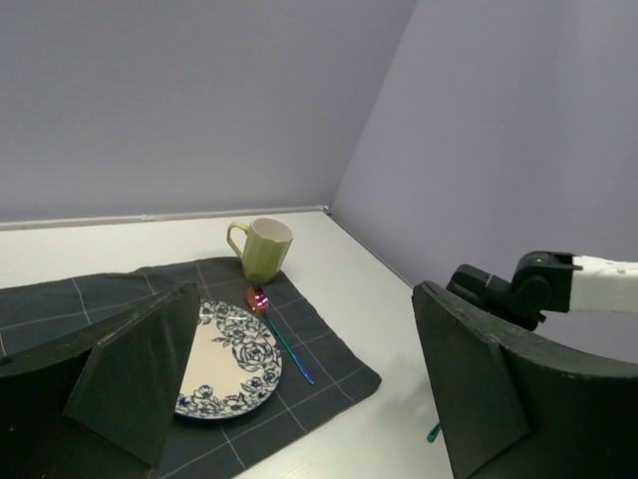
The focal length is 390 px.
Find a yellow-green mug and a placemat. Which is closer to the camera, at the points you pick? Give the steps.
Yellow-green mug: at (269, 237), depth: about 74.0 cm
Placemat: at (38, 313), depth: about 51.4 cm
Depths: 51.4 < 74.0
Answer: placemat
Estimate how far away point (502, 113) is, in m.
0.811
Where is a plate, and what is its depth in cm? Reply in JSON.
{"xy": [233, 369], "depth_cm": 55.8}
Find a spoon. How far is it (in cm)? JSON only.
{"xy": [257, 299], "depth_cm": 68.6}
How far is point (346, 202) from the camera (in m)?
1.153
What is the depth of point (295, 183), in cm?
104.2
